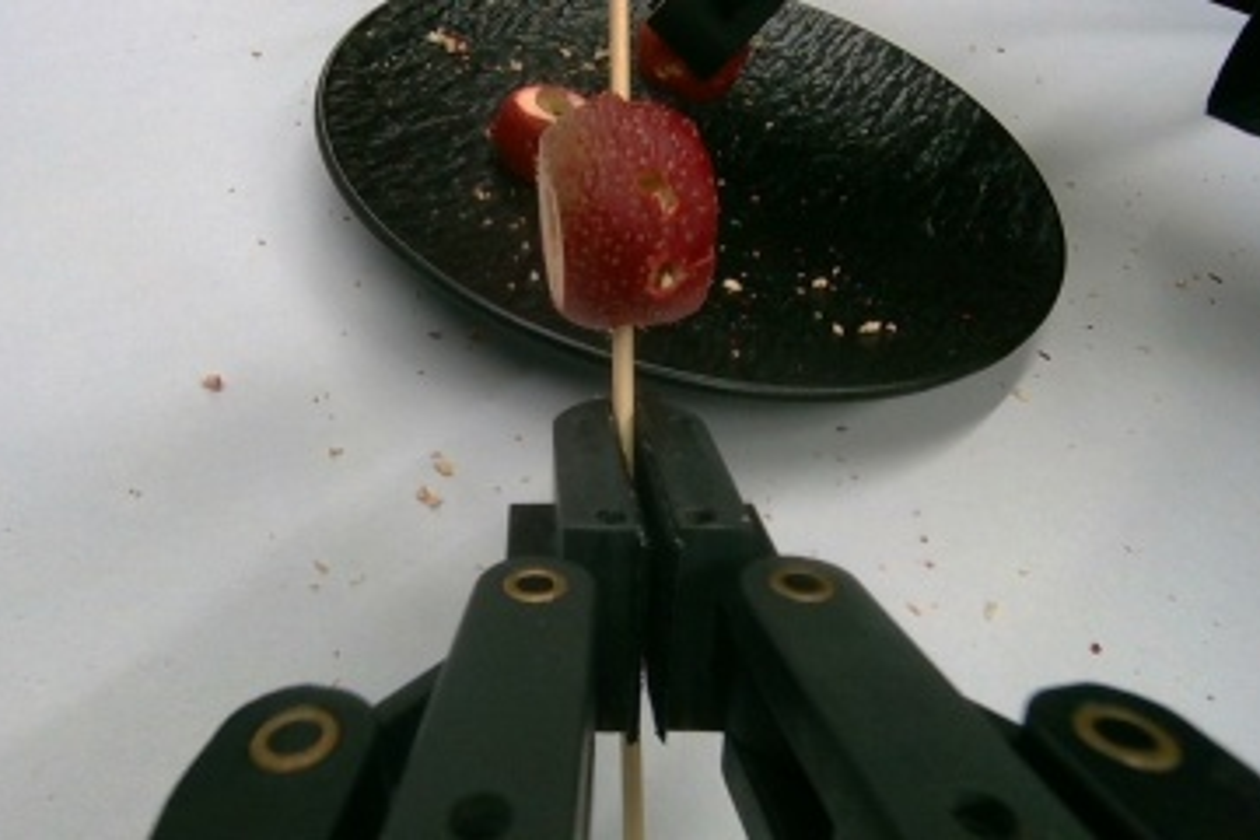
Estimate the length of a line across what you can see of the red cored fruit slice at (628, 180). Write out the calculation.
Physical span ≈ 2.3 cm
Endpoints: (628, 103), (628, 323)
Span in the image = 323 - 103 = 220 px
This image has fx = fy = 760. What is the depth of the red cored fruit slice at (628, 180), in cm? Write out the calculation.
Depth = focal length · physical span / span in the image = 760 · 2.3 / 220 = 7.9 cm
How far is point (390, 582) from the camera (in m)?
0.139
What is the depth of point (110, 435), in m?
0.151
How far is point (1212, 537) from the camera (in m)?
0.172
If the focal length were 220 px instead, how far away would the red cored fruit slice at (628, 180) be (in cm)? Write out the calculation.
Depth = focal length · physical span / span in the image = 220 · 2.3 / 220 = 2.3 cm
